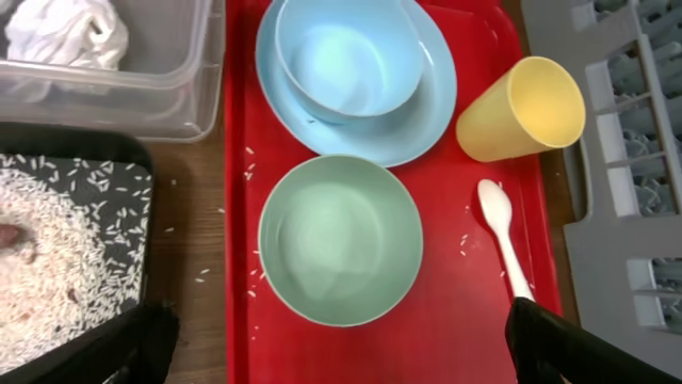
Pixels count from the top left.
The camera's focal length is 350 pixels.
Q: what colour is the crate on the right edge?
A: Light grey
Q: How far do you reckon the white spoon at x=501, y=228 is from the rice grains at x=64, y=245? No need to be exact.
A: 35 cm
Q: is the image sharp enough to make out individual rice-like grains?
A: Yes, the focus is good enough to see individual grains, though the image is a bit soft.
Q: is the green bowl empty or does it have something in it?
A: The green bowl is empty.
